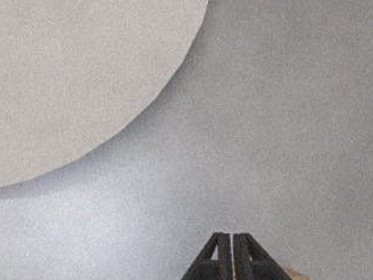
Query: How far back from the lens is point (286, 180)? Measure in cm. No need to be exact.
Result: Around 21 cm.
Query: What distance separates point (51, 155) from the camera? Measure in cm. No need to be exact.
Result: Around 18 cm.
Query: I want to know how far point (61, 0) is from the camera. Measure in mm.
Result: Around 209 mm.
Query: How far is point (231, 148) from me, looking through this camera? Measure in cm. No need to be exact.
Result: Around 21 cm.
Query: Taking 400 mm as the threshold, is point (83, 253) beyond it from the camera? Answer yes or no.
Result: No.
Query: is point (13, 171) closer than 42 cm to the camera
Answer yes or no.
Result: Yes.
